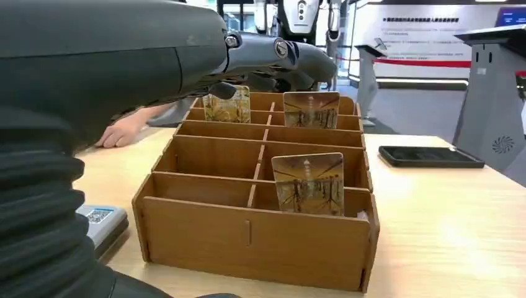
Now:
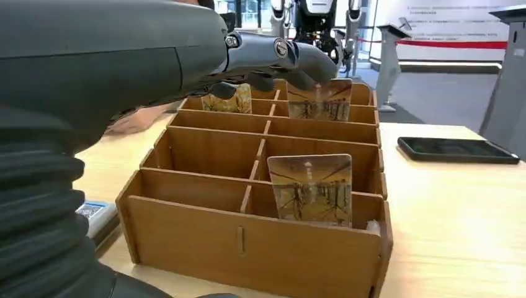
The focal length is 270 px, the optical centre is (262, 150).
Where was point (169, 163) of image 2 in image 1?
[175, 169]
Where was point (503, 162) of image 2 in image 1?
[471, 166]
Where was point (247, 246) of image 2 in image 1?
[253, 238]
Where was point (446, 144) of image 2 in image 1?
[422, 152]
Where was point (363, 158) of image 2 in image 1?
[351, 159]
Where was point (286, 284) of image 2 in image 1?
[288, 272]
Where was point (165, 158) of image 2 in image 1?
[172, 163]
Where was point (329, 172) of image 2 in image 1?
[325, 168]
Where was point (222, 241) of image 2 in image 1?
[231, 234]
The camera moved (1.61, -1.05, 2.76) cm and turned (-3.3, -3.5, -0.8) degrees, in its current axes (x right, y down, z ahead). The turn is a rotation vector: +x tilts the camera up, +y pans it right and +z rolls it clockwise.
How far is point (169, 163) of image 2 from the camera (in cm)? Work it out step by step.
Same point in image 1: (175, 169)
Lens distortion: small
With the camera's turn undone = (175, 169) rotated by (3.3, 3.5, 0.8) degrees = (193, 152)
Disparity in x = 193 - 169 = 24 px
Pixels from centre = 193 - 262 = -69 px
Depth = (focal length · move right - pixels from centre · move ahead) / disparity = (270 · 1.61 - (-69) · 2.76) / 24 = (434.7 - (-190.44)) / 24 = 625.14 / 24 = 26.0 cm
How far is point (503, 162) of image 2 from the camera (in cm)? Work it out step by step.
Same point in image 1: (471, 166)
Lens distortion: small
With the camera's turn undone = (471, 166) rotated by (3.3, 3.5, 0.8) degrees = (498, 154)
Disparity in y = 154 - 162 = -8 px, too small to triangulate
Depth by eye ≈ 40.0 cm
